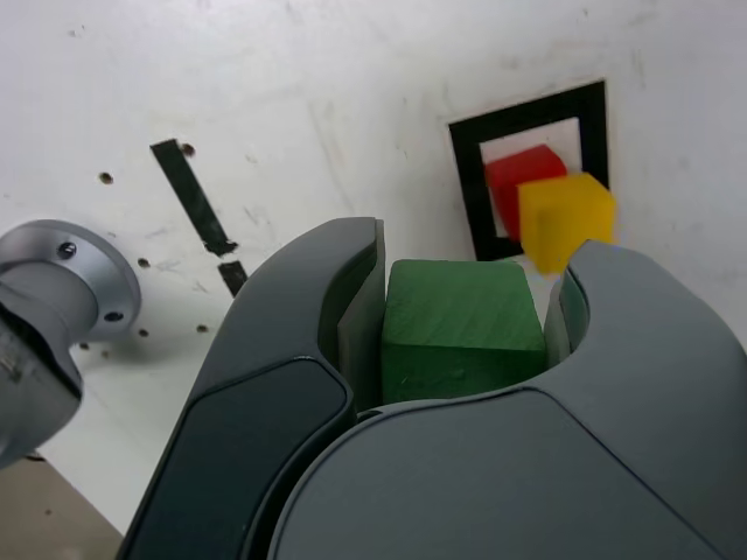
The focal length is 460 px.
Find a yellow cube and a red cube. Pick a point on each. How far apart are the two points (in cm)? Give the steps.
Yellow cube: pixel (564, 210), depth ≈ 23.0 cm
Red cube: pixel (535, 163), depth ≈ 26.9 cm
Offset across the image ≈ 3.4 cm
Depth offset = 26.9 - 23.0 = 3.9 cm
Total distance = √(offset across the image² + depth offset²) = √(3.4² + 3.9²) = 5.2 cm
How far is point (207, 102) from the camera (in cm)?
28.3
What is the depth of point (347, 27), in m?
0.259
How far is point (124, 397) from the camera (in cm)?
42.4
